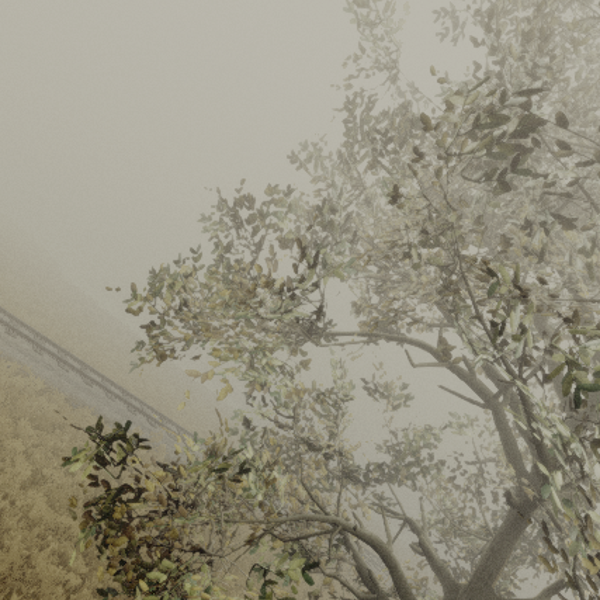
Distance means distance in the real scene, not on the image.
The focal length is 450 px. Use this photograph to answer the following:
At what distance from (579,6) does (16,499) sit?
47.8 ft

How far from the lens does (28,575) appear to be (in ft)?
23.9

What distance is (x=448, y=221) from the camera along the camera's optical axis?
5217 millimetres

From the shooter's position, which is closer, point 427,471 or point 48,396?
point 427,471

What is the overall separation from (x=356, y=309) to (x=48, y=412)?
9633 millimetres

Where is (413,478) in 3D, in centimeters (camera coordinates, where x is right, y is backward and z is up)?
(279, -1110, -437)

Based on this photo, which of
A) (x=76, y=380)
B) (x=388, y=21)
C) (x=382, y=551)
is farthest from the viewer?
(x=76, y=380)

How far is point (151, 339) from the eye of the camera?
7291 mm

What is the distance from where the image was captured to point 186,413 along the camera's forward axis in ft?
89.3

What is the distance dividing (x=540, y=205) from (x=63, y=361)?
16.9 m

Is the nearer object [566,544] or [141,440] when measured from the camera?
[141,440]

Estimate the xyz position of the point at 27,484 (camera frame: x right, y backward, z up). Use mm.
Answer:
(-5988, -9925, -4036)

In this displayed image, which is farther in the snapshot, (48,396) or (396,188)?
(48,396)

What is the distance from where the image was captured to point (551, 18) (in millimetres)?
6738

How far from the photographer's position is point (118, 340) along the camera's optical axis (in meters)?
33.1

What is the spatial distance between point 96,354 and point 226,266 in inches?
711

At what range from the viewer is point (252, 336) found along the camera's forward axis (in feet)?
20.0

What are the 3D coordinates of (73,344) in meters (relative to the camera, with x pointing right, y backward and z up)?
(-11.63, -23.13, -2.30)

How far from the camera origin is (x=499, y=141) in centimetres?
458

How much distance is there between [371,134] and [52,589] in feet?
31.0

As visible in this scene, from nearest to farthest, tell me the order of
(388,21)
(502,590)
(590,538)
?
1. (590,538)
2. (388,21)
3. (502,590)

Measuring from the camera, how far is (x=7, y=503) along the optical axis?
28.3 ft
